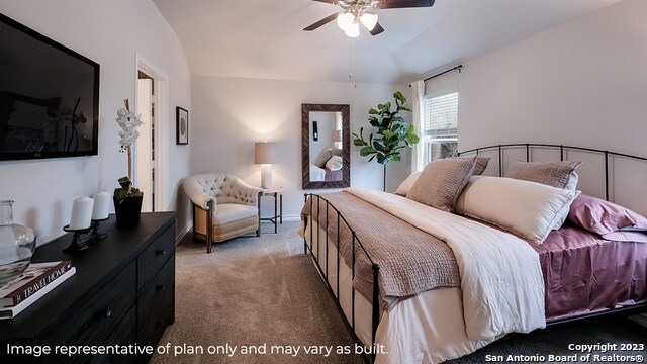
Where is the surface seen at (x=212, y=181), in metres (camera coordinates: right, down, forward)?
(-1.62, -0.01, 4.28)

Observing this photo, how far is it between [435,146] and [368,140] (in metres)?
1.14

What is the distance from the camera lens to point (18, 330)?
2.54ft

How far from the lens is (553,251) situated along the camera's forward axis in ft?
5.42

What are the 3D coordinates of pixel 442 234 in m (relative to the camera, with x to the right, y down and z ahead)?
(0.67, 0.29, 1.64)

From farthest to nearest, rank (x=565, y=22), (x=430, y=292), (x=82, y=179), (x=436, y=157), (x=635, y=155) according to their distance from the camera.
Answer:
(x=436, y=157)
(x=565, y=22)
(x=635, y=155)
(x=82, y=179)
(x=430, y=292)

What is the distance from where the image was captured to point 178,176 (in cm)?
386

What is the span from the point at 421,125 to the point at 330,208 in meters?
3.00

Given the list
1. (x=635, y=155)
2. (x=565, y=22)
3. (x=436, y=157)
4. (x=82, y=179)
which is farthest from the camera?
(x=436, y=157)

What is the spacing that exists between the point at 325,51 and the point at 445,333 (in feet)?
13.2

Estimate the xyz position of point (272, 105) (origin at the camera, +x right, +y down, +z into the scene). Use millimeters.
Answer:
(-846, -1265, 4844)

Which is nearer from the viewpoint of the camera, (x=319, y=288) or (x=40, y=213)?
(x=40, y=213)

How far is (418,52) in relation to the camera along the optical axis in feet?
13.7

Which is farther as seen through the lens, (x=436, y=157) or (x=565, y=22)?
(x=436, y=157)

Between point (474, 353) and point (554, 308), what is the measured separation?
51 cm

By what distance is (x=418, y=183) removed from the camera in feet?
9.33

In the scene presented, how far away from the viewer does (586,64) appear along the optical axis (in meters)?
2.41

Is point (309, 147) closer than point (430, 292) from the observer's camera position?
No

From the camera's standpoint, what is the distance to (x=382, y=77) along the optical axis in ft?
16.6

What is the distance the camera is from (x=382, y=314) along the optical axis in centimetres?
131

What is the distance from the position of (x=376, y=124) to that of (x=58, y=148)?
4.08 metres

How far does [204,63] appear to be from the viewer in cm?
433

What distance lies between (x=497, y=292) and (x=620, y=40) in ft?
7.29
